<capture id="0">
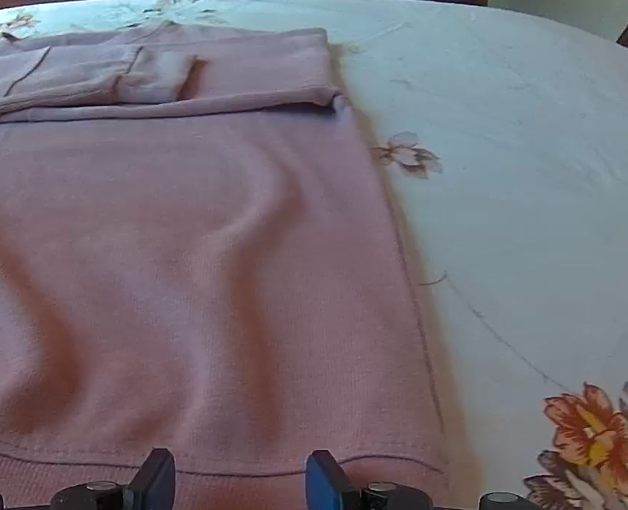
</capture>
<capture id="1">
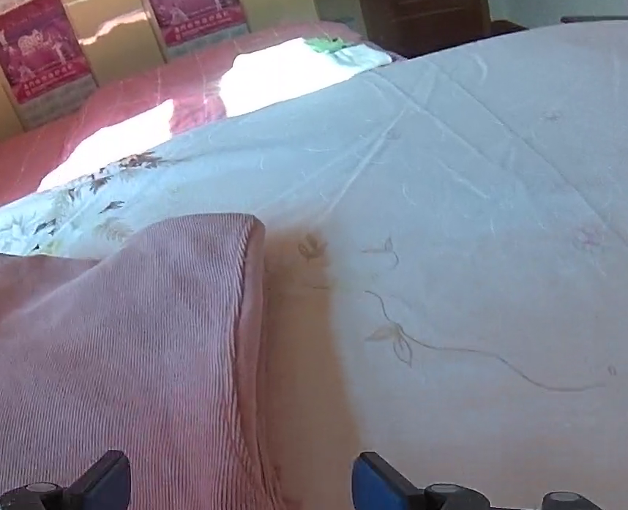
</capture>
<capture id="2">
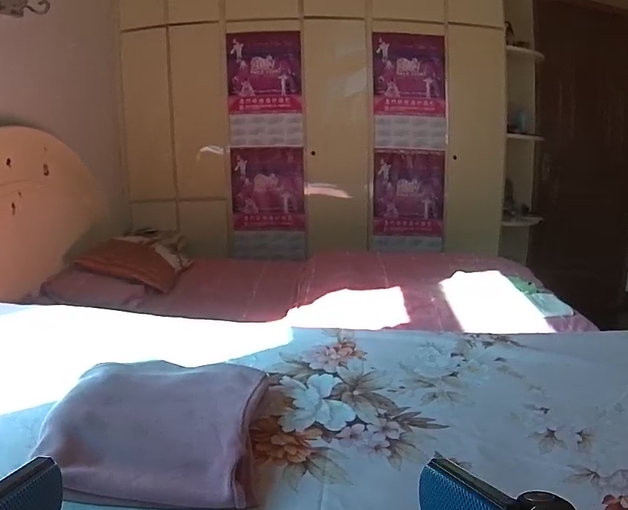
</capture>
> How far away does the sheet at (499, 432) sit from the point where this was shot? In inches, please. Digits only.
23.8
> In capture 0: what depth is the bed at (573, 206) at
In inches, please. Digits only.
13.7
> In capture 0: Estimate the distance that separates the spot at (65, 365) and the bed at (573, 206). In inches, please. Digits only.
12.8
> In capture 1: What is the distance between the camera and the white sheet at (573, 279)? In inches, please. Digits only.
10.5
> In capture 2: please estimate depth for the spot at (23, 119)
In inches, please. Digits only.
72.1
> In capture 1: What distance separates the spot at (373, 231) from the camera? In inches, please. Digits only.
13.2
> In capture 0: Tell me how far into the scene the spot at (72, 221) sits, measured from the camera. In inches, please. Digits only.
10.5
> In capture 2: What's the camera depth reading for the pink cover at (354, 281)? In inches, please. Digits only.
80.2
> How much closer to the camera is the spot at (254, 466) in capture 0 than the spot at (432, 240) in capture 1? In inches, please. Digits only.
5.7
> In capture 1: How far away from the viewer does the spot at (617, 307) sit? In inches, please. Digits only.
9.7
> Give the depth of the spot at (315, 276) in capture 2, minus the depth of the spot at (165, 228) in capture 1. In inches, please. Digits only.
70.0
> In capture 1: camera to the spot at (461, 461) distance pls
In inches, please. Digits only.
8.0
